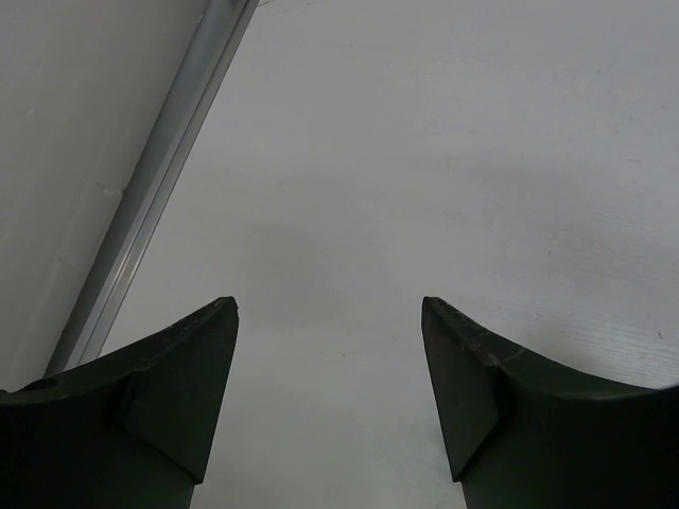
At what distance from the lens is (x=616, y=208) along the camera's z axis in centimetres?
33.1

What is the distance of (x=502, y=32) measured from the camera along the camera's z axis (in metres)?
0.412

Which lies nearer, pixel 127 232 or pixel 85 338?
pixel 85 338

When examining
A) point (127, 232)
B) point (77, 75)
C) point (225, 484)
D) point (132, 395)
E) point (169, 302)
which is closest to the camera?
point (132, 395)

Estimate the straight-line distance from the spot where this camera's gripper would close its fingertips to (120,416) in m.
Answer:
0.084

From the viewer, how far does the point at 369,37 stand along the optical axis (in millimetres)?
432

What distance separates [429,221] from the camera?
1.139ft

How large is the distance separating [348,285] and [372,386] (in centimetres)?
8.0

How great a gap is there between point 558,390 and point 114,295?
40.8cm

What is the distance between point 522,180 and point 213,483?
1.109ft

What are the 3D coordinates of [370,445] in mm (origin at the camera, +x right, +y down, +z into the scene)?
(20, 130, 291)

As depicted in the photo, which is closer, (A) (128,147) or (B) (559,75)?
(B) (559,75)

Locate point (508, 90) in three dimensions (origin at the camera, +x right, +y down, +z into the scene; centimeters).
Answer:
(15.5, -15.9, 38.5)

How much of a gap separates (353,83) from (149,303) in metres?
0.283

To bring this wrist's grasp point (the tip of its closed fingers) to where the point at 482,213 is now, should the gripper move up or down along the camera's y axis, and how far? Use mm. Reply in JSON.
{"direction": "up", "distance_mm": 55}

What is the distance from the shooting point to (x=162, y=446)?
0.090 meters

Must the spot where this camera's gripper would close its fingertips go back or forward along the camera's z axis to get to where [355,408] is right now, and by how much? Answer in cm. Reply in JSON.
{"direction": "forward", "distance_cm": 15.1}

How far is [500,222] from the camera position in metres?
0.339

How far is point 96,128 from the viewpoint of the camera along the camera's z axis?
0.409m

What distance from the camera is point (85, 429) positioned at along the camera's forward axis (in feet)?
0.208

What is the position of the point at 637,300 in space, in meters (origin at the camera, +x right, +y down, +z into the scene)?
(0.218, 0.030, 0.303)

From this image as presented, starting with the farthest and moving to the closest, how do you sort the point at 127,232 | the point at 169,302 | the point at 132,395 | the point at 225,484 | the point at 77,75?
the point at 127,232, the point at 77,75, the point at 169,302, the point at 225,484, the point at 132,395

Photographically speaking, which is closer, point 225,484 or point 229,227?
point 225,484

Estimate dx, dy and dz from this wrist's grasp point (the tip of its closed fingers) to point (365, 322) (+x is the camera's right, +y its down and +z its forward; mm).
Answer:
(24, 32, 173)

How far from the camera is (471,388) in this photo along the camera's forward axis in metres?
0.092

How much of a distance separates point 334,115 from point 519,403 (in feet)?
1.223

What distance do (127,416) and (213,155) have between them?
0.361 metres
